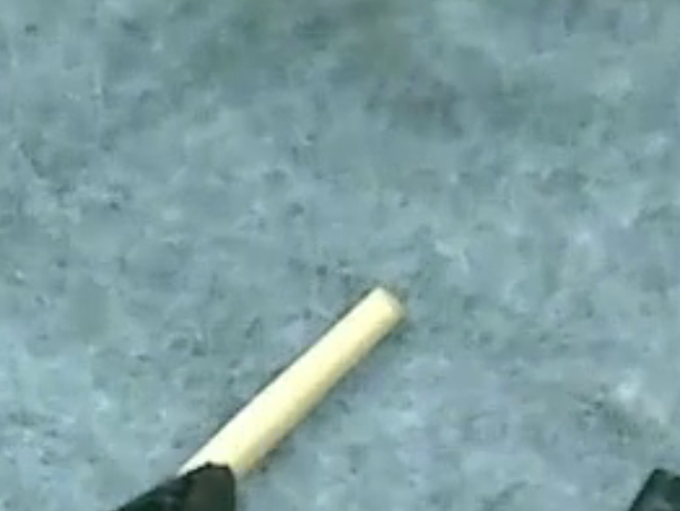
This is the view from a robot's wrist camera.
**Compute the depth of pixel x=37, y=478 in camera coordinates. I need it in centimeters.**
14.6 centimeters

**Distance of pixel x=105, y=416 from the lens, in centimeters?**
14.3 centimeters

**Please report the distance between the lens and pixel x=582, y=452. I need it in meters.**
0.136 meters

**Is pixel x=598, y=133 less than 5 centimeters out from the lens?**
nope

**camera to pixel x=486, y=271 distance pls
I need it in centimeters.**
13.2 centimeters

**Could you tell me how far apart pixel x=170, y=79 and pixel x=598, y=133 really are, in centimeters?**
4.7 centimeters

